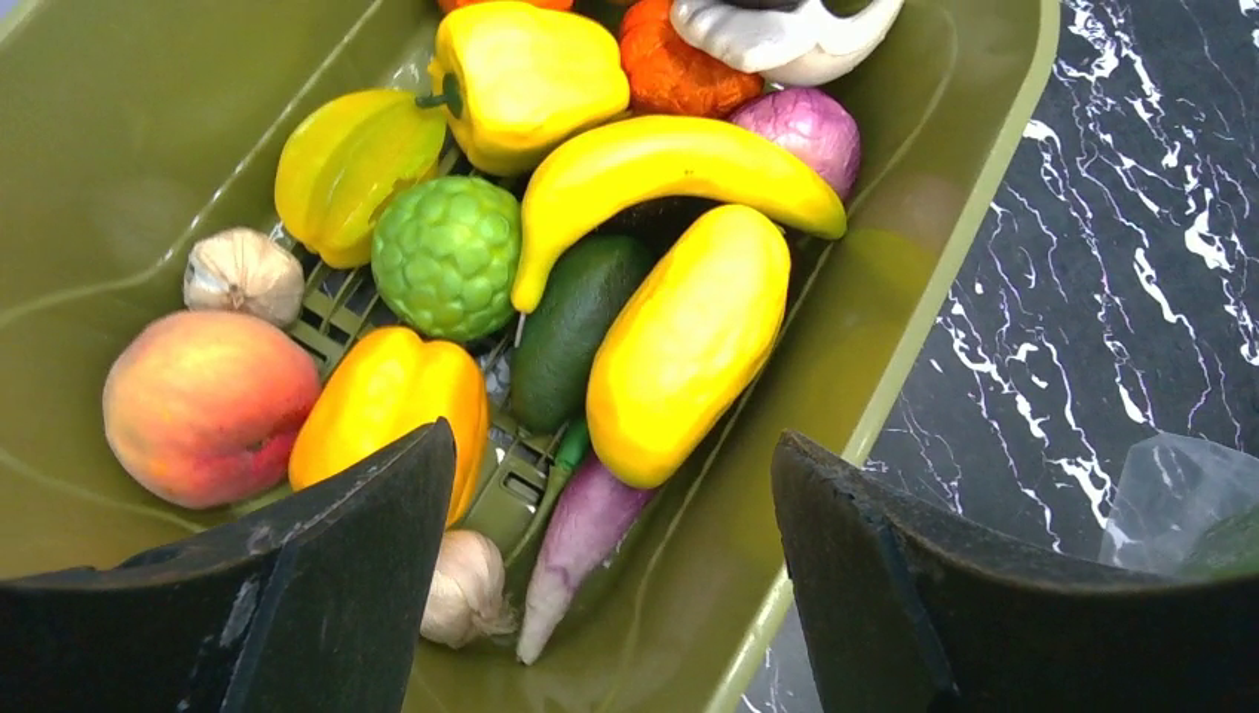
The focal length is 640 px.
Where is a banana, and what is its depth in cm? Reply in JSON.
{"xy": [668, 165], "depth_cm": 25.3}
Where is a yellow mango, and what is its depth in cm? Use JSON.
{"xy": [691, 342], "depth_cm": 24.4}
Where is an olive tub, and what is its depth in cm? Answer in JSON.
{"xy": [891, 386], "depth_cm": 19.8}
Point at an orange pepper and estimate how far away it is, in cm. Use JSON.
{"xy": [386, 403], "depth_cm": 25.4}
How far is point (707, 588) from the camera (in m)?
0.219
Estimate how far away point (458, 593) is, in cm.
26.4
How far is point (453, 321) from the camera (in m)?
0.278
